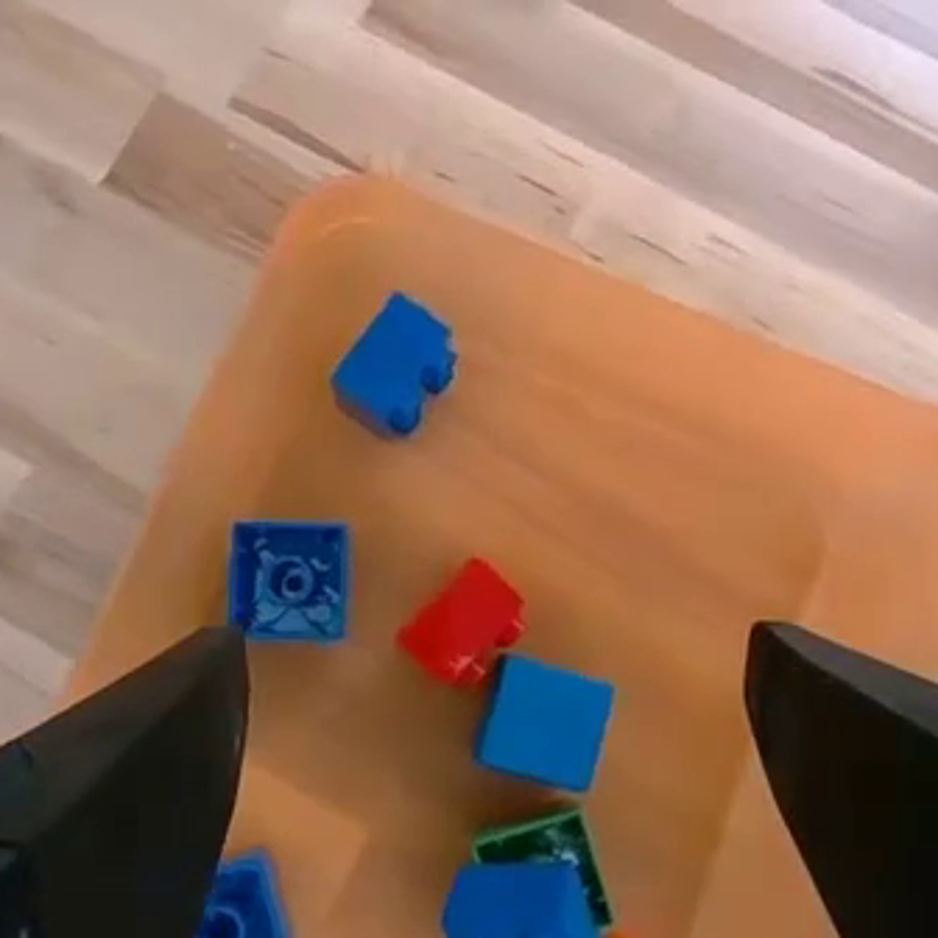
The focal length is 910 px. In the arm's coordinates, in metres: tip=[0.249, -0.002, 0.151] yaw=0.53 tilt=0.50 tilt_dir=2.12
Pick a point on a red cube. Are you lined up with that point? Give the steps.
Red cube: at (462, 621)
Where the gripper would land: (467, 646)
Gap right in the image ≈ -0.001 m
Gap up in the image ≈ 0.008 m
Image right, in the arm's axes = (cos(yaw), sin(yaw)) = (cos(0.53), sin(0.53)) = (0.863, 0.506)
Image up, in the arm's axes = (-sin(yaw), cos(yaw)) = (-0.506, 0.863)
Move = gap right · image right + gap up · image up = -0.001 · (0.863, 0.506) + 0.008 · (-0.506, 0.863) = (-0.005, 0.006) m
Target = tip + move = (0.249, -0.002) + (-0.005, 0.006) = (0.244, 0.004) m
Distance to move = √((-0.005)² + 0.006²) = 0.008 m
Lined up (within 0.02 m)? 0.008 < 0.02, so yes
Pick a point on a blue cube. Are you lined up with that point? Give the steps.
Blue cube: at (397, 367)
Where the gripper would land: (467, 646)
Gap right in the image ≈ -0.019 m
Gap up in the image ≈ 0.077 m
Image right, in the arm's axes = (cos(yaw), sin(yaw)) = (cos(0.53), sin(0.53)) = (0.863, 0.506)
Image up, in the arm's axes = (-sin(yaw), cos(yaw)) = (-0.506, 0.863)
Move = gap right · image right + gap up · image up = -0.019 · (0.863, 0.506) + 0.077 · (-0.506, 0.863) = (-0.055, 0.057) m
Target = tip + move = (0.249, -0.002) + (-0.055, 0.057) = (0.194, 0.055) m
Distance to move = √((-0.055)² + 0.057²) = 0.079 m
Lined up (within 0.02 m)? 0.079 ≥ 0.02, so no
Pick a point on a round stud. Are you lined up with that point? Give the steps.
Round stud: at (286, 584)
Where the gripper would land: (467, 646)
Gap right in the image ≈ -0.048 m
Gap up in the image ≈ 0.017 m
Image right, in the arm's axes = (cos(yaw), sin(yaw)) = (cos(0.53), sin(0.53)) = (0.863, 0.506)
Image up, in the arm's axes = (-sin(yaw), cos(yaw)) = (-0.506, 0.863)
Move = gap right · image right + gap up · image up = -0.048 · (0.863, 0.506) + 0.017 · (-0.506, 0.863) = (-0.050, -0.010) m
Target = tip + move = (0.249, -0.002) + (-0.050, -0.010) = (0.199, -0.012) m
Distance to move = √((-0.050)² + (-0.010)²) = 0.051 m
Lined up (within 0.02 m)? 0.051 ≥ 0.02, so no
